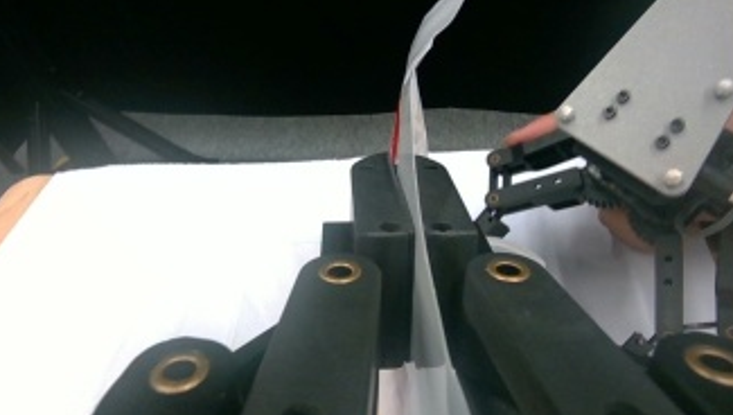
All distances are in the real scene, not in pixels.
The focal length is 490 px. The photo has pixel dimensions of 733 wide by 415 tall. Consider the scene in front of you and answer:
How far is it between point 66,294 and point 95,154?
125.3 cm

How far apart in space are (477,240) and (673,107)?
0.13 m

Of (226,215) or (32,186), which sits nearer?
(226,215)

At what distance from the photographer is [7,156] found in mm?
1219

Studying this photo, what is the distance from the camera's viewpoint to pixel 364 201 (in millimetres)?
99

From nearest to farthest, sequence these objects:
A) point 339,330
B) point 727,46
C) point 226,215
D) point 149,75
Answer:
point 339,330
point 727,46
point 226,215
point 149,75

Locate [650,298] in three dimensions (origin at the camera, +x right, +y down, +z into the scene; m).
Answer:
(0.161, 0.052, 0.277)

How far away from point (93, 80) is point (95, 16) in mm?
209

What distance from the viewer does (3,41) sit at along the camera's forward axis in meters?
1.07

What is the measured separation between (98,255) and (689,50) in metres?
0.38

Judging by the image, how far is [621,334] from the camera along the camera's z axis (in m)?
0.27

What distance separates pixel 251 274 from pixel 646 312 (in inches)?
9.50

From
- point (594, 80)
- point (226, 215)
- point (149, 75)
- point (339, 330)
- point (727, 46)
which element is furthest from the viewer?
point (149, 75)

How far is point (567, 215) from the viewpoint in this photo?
0.33 m

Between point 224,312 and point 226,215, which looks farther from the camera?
point 226,215

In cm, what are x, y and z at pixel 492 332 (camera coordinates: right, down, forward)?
(1.8, 1.7, 6.8)

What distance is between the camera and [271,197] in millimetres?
378

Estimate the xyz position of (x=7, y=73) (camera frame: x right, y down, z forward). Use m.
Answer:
(-0.857, -0.321, 1.147)

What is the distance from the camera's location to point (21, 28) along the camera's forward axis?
43.44 inches

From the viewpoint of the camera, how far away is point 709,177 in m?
0.18

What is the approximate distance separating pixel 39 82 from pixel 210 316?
1.17 metres

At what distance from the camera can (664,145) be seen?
0.567 ft

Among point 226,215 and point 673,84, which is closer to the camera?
point 673,84
